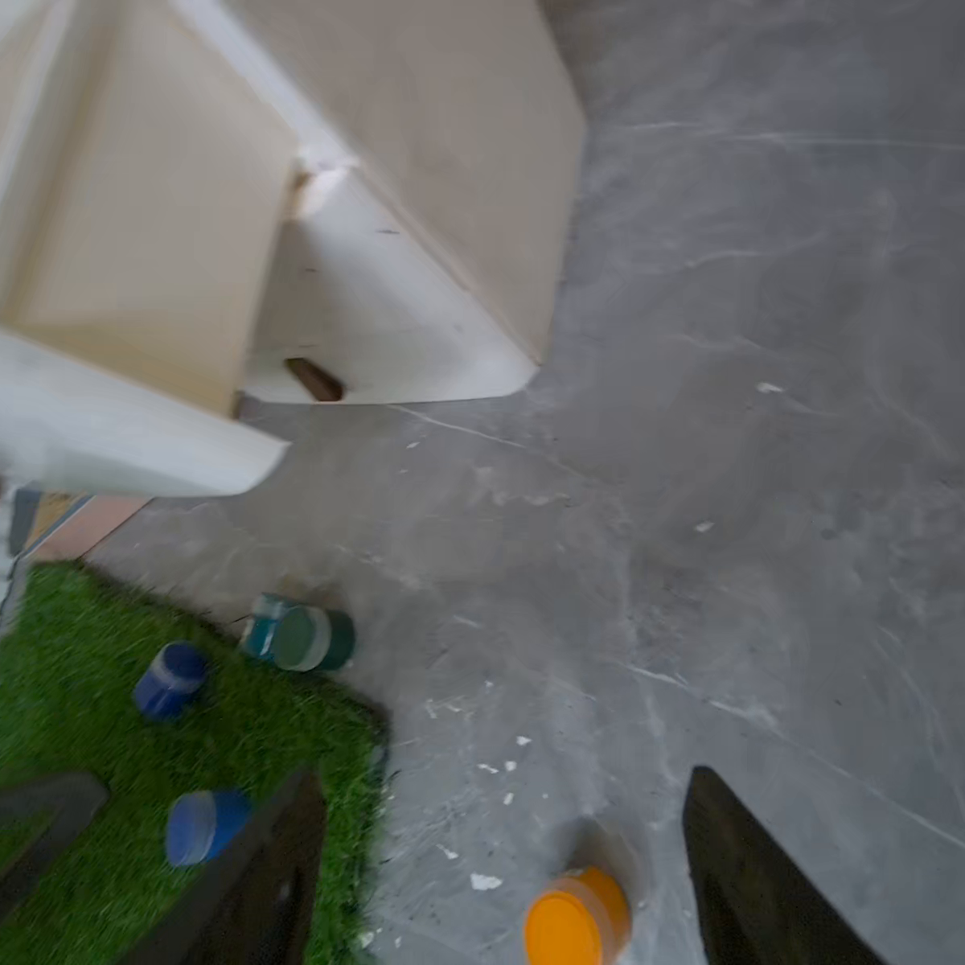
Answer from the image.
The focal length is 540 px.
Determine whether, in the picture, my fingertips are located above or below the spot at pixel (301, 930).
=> Above.
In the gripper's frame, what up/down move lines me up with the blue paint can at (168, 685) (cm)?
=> Down: 18.0 cm.
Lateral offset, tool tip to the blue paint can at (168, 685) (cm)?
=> Left: 21.4 cm.
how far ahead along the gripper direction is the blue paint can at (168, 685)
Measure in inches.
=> 7.8 in.
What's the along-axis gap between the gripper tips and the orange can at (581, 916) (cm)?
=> 5.2 cm.
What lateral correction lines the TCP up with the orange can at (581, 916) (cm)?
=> Right: 3.2 cm.
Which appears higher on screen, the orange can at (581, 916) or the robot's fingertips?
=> The robot's fingertips.
